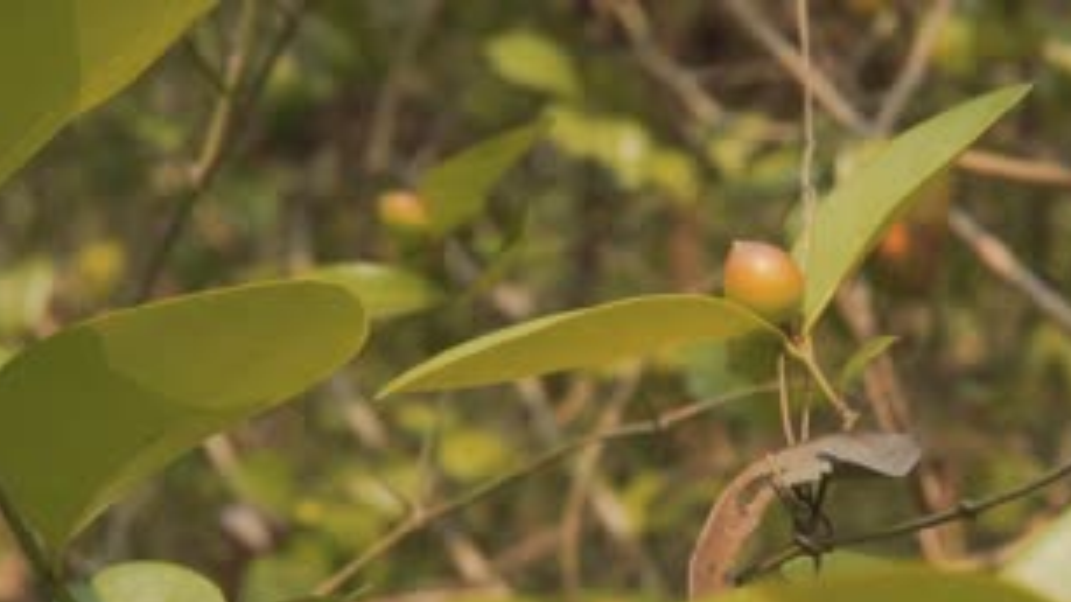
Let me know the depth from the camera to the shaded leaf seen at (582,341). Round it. ~49 centimetres
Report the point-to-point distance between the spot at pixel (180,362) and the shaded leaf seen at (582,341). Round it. ~5 centimetres
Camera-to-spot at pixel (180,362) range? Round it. ~48 centimetres
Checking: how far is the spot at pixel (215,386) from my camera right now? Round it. ~48 centimetres
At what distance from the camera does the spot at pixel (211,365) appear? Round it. ~48 centimetres
